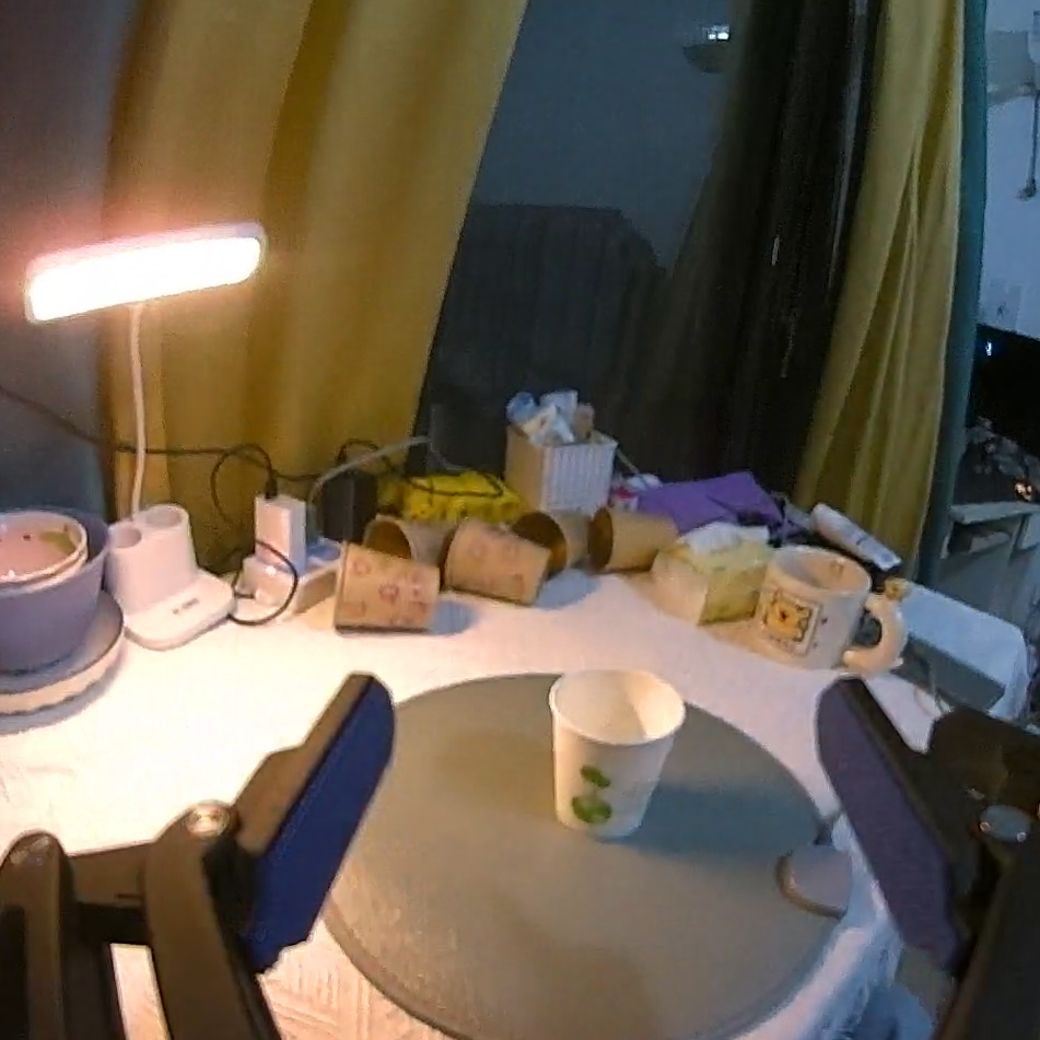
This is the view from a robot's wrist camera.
the white paper cup real width (cm):
6
camera-to-white paper cup distance (cm):
32
distance from the white paper cup at column 612, row 750 to the round grey mat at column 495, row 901 (cm):
10
the round grey mat depth estimate (cm):
29
